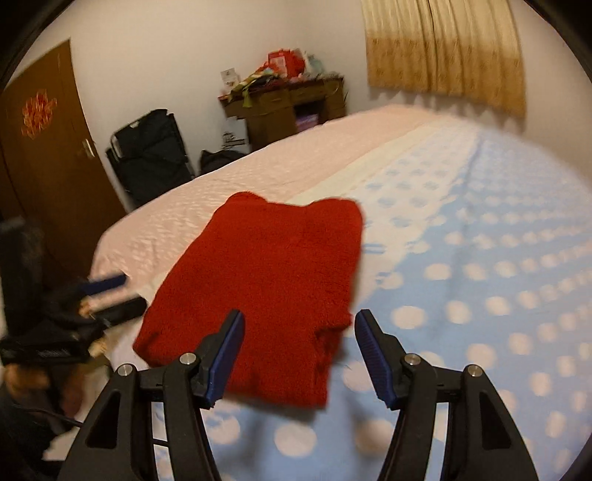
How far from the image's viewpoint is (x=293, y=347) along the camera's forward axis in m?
0.142

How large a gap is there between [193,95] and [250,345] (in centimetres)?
206.7

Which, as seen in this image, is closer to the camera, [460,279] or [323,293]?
[323,293]

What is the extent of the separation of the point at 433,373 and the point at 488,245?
0.269 m

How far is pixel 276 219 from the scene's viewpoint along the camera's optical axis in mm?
259

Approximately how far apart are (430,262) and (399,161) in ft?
1.004

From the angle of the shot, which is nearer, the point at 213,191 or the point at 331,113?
the point at 213,191

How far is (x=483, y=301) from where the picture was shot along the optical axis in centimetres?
17.2

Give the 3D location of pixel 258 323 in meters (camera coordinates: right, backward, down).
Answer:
(-0.030, -0.161, 0.051)

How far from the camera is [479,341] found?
0.473 feet

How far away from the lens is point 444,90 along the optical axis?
3.940 feet

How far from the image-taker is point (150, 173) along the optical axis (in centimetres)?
136.8

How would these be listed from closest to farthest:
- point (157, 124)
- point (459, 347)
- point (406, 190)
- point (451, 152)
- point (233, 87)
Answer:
point (459, 347) < point (406, 190) < point (451, 152) < point (157, 124) < point (233, 87)

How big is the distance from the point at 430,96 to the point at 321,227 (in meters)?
2.124

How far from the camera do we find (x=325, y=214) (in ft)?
0.815

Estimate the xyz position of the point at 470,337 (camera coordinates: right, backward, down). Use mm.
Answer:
(153, -150, 74)

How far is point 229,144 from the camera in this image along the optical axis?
71.75 inches

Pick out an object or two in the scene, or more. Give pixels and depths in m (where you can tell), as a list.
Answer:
- wooden desk (288, 107): 1.525 m
- dark folding chair (151, 155): 1.316 m
- brown door (44, 148)
